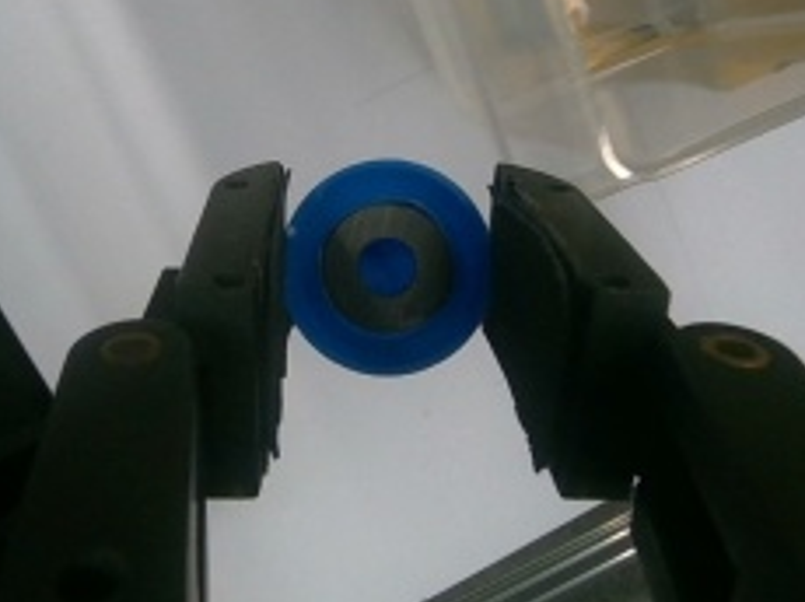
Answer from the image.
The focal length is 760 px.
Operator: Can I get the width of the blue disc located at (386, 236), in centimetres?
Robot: 2.4 centimetres
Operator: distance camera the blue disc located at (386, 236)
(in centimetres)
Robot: 9.0 centimetres
